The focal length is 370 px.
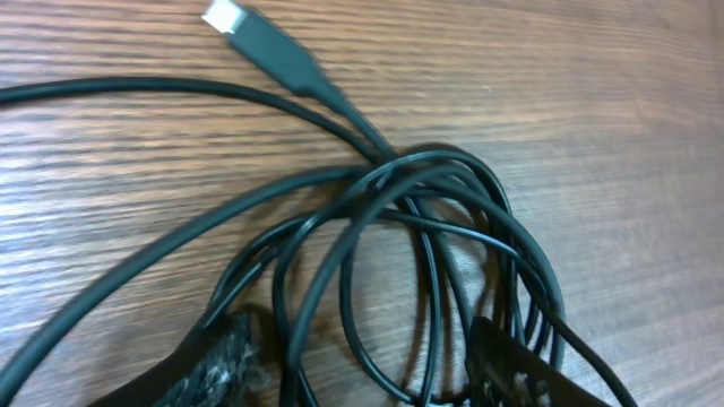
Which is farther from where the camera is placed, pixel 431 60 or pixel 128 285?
pixel 431 60

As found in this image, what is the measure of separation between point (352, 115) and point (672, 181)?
17.0 centimetres

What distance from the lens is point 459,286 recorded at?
124 mm

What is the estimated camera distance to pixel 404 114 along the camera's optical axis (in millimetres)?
125

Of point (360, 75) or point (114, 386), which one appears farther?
point (360, 75)

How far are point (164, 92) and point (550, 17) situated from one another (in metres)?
0.154

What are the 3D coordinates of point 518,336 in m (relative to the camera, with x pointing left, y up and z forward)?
(-0.057, -0.048, 0.133)

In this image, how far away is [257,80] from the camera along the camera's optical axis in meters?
0.107

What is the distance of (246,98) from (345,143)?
3.2 centimetres

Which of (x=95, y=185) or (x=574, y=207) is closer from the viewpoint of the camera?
(x=95, y=185)

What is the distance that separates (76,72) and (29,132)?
18 millimetres

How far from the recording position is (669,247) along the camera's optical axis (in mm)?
174

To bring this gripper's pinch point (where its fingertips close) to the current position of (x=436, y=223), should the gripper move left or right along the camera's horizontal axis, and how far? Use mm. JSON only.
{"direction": "right", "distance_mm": 25}

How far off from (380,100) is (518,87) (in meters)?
0.062

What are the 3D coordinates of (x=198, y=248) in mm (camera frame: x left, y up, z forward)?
(44, -12, 98)

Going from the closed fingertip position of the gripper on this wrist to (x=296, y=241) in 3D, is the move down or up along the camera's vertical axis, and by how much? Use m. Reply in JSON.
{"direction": "up", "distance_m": 0.023}

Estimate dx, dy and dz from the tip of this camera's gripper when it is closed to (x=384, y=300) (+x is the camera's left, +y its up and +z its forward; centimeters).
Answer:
(-0.8, 0.3, 2.2)

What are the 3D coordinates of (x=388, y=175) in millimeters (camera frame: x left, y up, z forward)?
(-8, 9, 116)

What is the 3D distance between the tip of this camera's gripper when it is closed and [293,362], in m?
0.021

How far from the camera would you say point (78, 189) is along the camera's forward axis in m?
0.089

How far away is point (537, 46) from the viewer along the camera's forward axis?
15.1 centimetres

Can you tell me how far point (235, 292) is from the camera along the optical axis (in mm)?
98

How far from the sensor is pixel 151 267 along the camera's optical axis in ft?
0.307

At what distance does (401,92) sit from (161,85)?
7.3 centimetres

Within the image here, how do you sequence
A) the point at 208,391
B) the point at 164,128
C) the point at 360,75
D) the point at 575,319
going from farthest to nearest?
1. the point at 575,319
2. the point at 360,75
3. the point at 164,128
4. the point at 208,391

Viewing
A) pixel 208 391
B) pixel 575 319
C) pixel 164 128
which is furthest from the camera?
pixel 575 319

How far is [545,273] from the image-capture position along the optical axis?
0.437 feet
